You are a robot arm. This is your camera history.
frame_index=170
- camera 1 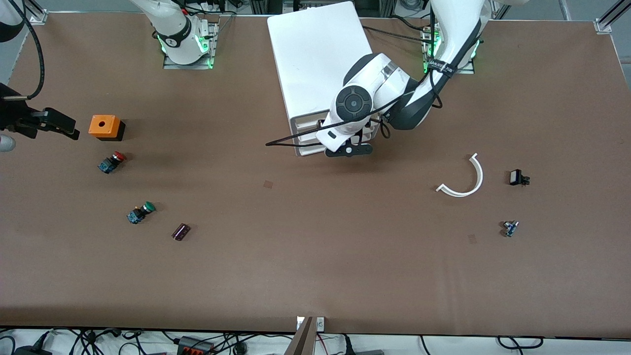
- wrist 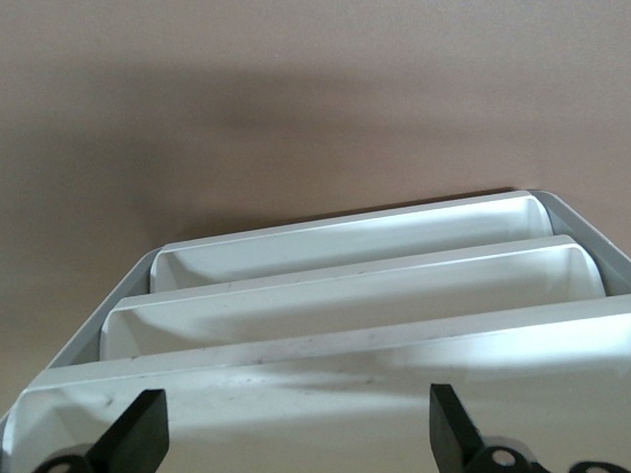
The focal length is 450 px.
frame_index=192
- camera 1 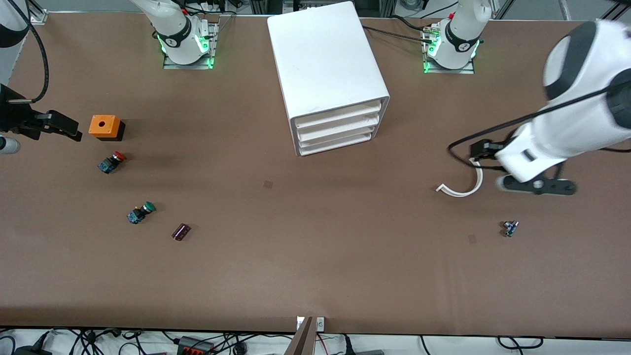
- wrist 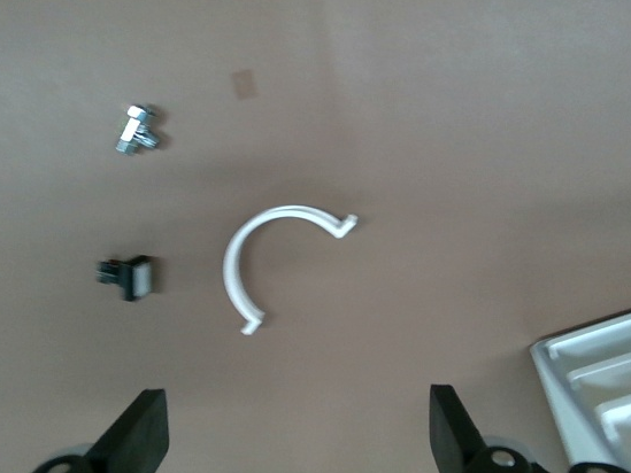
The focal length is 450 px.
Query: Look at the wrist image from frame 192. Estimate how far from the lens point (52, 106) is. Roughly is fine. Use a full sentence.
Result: The distance between the lens and point (52, 106) is 21 in.
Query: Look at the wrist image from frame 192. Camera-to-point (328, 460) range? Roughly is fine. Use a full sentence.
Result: The z-distance from the camera to point (328, 460) is 25 in.
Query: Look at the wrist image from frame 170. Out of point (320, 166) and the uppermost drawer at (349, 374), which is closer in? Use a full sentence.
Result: Measured from the camera, the closer of point (320, 166) and the uppermost drawer at (349, 374) is the uppermost drawer at (349, 374).
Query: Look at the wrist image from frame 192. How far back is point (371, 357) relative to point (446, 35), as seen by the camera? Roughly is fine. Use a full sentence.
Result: Seen from the camera, point (371, 357) lies further off than point (446, 35) by about 5 in.
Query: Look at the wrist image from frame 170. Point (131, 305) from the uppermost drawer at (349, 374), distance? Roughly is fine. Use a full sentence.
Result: Measured point to point, point (131, 305) and the uppermost drawer at (349, 374) are 6 in apart.
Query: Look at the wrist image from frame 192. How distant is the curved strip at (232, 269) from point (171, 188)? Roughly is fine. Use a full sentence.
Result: The curved strip at (232, 269) lies at a distance from point (171, 188) of about 5 in.
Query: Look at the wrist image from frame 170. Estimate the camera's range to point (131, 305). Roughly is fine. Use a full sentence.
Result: The image puts point (131, 305) at a depth of 10 in.
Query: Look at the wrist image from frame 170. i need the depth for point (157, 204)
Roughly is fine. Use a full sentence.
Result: From where the picture was taken, point (157, 204) is about 12 in away.
